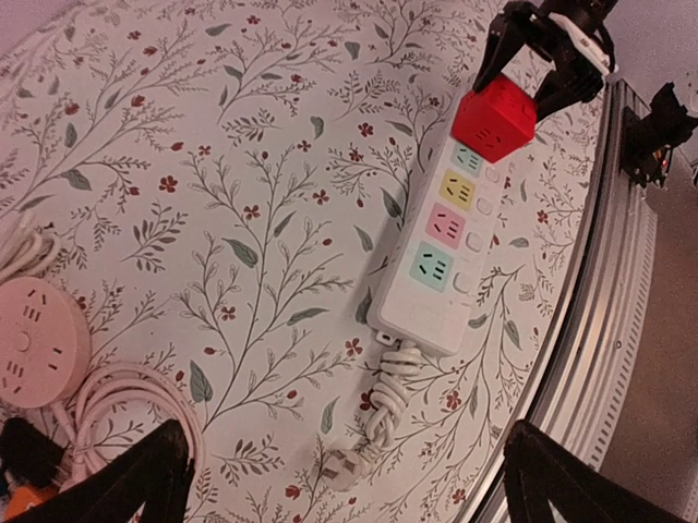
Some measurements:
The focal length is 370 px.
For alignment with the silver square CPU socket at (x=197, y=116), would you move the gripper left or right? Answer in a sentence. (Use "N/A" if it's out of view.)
N/A

Locate any strip and estimate the distance from the camera (metres). (Use "N/A" if it's out of view.)
(x=469, y=286), 0.304m

Find a cube. Give the pixel, then the depth in metres. (Use "N/A" if it's out of view.)
(x=494, y=118), 0.302m

